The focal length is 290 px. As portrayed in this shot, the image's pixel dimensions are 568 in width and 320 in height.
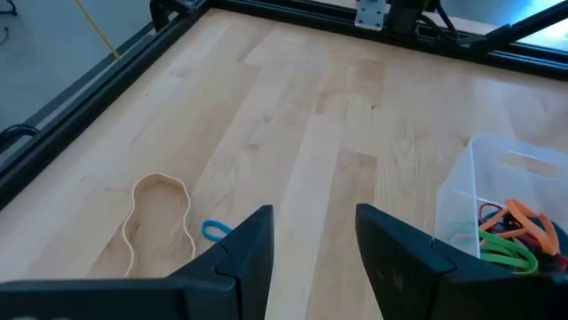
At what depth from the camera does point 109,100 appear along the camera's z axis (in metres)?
0.372

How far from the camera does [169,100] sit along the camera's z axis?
389mm

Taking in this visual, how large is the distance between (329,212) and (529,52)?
1.666 feet

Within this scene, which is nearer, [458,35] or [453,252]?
[453,252]

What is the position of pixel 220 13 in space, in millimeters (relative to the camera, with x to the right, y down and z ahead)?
(-127, -286, 548)

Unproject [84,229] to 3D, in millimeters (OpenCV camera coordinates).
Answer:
(-190, 63, 269)

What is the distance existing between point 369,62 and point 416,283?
474 millimetres

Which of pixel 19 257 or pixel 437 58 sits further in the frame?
pixel 437 58

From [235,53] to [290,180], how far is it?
0.263 m

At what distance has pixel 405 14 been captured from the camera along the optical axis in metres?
0.495

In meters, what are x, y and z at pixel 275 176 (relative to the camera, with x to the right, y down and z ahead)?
(-0.012, 0.015, 0.324)

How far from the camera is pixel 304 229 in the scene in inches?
11.29

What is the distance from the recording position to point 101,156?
322 mm

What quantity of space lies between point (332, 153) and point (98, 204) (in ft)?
0.848

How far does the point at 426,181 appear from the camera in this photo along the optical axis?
0.335m

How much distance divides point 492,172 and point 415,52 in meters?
0.295

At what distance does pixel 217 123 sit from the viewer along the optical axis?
369 millimetres

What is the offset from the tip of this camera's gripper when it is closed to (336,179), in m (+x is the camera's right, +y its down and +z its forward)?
(0.047, -0.001, 0.219)

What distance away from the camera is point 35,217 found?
0.892ft

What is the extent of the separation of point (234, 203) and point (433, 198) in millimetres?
220

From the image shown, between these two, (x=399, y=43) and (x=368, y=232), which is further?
(x=399, y=43)

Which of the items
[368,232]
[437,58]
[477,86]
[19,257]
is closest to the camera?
[368,232]

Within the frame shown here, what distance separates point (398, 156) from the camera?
357 mm

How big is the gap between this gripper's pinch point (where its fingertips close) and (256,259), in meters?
0.041

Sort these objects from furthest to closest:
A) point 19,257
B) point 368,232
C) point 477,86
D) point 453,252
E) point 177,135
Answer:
point 477,86 → point 177,135 → point 19,257 → point 368,232 → point 453,252

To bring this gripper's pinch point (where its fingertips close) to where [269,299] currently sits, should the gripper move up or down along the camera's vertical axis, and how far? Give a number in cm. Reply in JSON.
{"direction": "down", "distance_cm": 9.7}

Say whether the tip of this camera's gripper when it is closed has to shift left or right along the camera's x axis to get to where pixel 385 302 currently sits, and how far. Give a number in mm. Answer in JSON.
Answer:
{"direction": "right", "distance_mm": 18}
